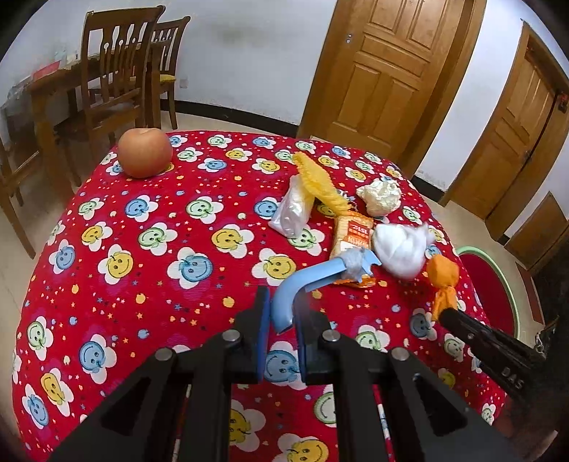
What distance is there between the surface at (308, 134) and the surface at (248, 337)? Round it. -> 183 cm
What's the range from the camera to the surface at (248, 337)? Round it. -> 8 cm
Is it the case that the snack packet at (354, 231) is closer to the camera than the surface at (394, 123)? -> Yes
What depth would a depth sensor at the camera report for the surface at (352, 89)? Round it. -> 142 cm
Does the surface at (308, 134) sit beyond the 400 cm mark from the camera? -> No
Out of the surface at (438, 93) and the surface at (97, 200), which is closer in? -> The surface at (97, 200)
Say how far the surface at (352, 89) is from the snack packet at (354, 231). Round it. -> 170 cm
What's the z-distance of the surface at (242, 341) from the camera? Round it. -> 7 cm
